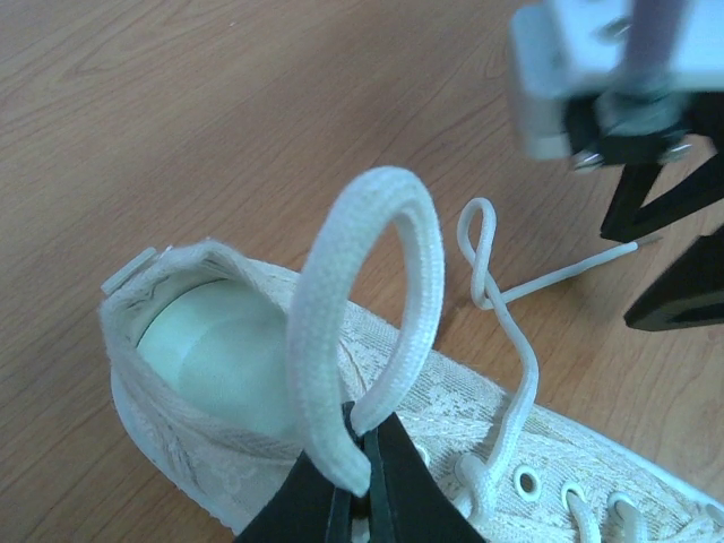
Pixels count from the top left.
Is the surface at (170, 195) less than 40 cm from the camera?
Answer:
yes
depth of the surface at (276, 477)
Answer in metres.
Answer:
0.107 m
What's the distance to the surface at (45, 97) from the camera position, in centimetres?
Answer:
25.2 cm
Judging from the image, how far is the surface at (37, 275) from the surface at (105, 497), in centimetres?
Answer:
10.4 cm
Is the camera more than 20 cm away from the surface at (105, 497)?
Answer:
no
